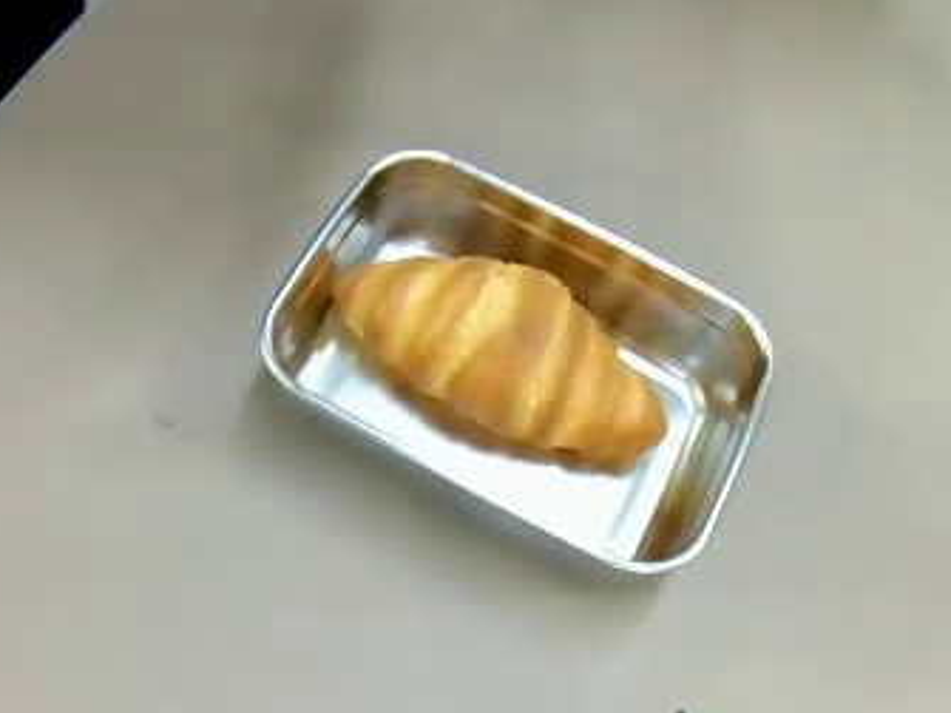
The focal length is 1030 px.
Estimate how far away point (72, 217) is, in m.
0.459
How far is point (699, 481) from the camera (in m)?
0.409
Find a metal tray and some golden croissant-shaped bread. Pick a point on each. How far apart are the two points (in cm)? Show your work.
Metal tray: pixel (642, 518), depth ≈ 42.0 cm
Golden croissant-shaped bread: pixel (486, 333), depth ≈ 40.3 cm
Gap across the image ≈ 10.0 cm
Depth gap = 42.0 − 40.3 = 1.7 cm
Distance = √(gap across the image² + depth gap²) = √(10.0² + 1.7²) = 10.1 cm
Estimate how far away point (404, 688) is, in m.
0.391
